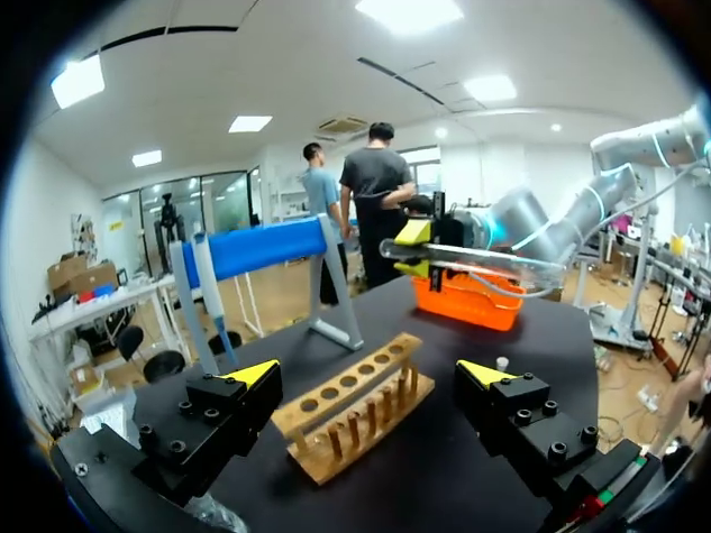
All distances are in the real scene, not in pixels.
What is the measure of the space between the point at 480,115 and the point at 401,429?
163.67 inches

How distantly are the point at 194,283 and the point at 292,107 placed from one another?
138.45 inches

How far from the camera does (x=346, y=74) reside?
6.820 ft

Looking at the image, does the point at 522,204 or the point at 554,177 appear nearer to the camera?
the point at 522,204

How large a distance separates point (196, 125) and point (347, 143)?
329.3cm

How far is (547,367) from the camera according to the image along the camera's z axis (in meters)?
0.311

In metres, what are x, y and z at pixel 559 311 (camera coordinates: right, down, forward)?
(0.586, 0.122, 0.490)

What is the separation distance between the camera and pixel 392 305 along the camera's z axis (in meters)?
0.669

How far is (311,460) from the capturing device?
0.703ft

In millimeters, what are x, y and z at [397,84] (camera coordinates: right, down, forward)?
(487, -2318, 2343)

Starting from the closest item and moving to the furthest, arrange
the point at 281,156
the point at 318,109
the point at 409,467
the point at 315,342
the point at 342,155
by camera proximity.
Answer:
1. the point at 409,467
2. the point at 315,342
3. the point at 318,109
4. the point at 281,156
5. the point at 342,155

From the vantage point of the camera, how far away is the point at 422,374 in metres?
0.379

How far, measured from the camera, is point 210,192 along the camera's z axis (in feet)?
15.691

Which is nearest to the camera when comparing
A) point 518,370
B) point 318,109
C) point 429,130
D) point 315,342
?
point 518,370

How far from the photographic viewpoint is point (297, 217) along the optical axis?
188.64 inches

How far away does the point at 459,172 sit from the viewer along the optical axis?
4813 mm

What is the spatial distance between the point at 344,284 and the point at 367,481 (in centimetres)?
34.9

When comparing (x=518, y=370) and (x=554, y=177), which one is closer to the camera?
(x=518, y=370)

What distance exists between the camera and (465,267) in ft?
0.686

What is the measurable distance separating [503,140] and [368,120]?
9.319 feet

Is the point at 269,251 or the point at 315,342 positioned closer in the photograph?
the point at 269,251

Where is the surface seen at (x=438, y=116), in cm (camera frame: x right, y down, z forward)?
(138.2, -261.3, 333.2)

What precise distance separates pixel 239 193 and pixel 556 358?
20.763ft
